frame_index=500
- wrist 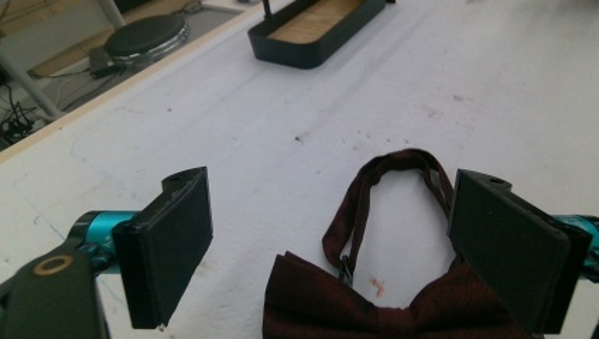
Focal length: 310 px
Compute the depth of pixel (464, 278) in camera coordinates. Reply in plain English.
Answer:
15.1 cm or so.
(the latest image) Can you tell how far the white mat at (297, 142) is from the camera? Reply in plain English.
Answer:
Its depth is about 26.2 cm.
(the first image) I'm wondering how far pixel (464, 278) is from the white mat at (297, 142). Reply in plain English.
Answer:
About 15.9 cm.
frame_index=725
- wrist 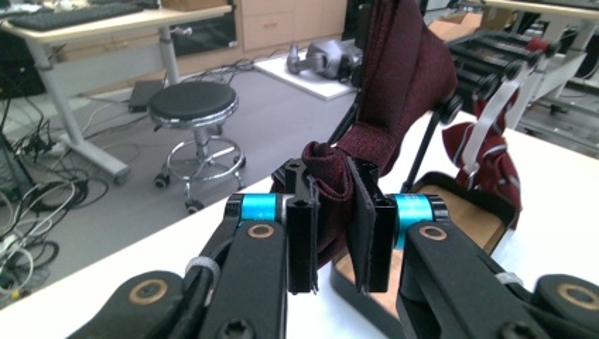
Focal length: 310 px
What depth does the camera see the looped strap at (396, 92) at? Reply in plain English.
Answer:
12.9 cm.
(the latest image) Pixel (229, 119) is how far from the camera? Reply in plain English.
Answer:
The depth is 187.1 cm.
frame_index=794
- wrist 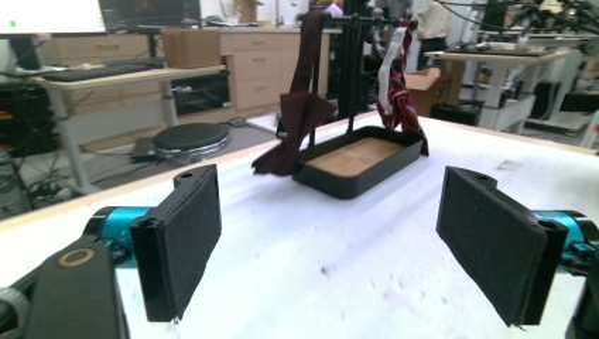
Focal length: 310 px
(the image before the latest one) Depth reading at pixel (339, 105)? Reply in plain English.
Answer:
It's roughly 209.7 cm from the lens.
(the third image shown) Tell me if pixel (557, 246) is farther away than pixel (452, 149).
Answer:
Nope
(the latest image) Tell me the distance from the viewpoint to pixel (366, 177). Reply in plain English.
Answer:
The depth is 35.4 cm.
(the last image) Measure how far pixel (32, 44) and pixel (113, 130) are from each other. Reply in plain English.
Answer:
About 51.0 cm.
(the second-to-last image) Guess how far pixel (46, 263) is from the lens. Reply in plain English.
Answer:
About 100.3 cm.
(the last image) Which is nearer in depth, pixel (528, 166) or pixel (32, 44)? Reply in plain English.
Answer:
Pixel (528, 166) is nearer.
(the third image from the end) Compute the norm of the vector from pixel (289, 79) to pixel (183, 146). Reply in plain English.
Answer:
Roughly 13.2 cm in a straight line.
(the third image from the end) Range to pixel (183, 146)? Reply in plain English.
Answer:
Somewhere near 28.0 cm.
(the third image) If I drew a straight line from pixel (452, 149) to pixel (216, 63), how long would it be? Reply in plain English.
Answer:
Around 145.4 cm, point to point.
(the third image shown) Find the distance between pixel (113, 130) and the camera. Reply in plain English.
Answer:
168.5 cm or so.
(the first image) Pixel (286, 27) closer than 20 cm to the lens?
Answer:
Nope
